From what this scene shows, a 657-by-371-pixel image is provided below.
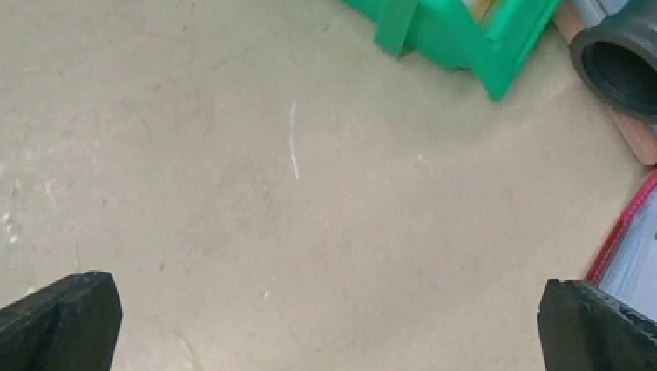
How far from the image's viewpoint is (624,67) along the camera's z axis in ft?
1.077

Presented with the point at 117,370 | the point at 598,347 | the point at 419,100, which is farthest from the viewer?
the point at 419,100

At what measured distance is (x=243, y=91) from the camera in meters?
0.352

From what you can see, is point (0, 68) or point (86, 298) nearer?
point (86, 298)

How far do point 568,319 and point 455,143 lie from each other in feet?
0.737

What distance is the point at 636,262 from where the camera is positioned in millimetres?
324

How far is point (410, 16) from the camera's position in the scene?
0.312 m

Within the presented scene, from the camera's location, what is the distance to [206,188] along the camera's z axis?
0.344 meters

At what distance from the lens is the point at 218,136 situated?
1.141 ft

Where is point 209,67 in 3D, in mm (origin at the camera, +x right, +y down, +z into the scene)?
(-55, -55, 353)

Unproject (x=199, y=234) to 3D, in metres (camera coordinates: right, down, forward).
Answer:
(-0.057, 0.022, 0.341)

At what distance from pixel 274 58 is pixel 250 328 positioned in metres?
0.125

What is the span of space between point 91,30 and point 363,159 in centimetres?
14.1

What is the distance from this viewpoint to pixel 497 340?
33.6 centimetres

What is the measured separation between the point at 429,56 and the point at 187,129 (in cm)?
11.8

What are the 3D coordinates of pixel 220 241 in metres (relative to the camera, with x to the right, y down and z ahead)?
(-0.048, 0.025, 0.340)

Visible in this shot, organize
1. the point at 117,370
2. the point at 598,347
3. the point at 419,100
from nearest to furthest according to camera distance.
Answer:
the point at 598,347 < the point at 117,370 < the point at 419,100

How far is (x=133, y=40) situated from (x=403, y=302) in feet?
0.570

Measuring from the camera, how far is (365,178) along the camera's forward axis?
346 millimetres

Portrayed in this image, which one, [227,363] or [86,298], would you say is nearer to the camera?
[86,298]

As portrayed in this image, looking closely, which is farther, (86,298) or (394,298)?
(394,298)

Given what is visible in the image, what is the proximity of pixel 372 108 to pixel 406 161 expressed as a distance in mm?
30

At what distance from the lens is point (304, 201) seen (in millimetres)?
344
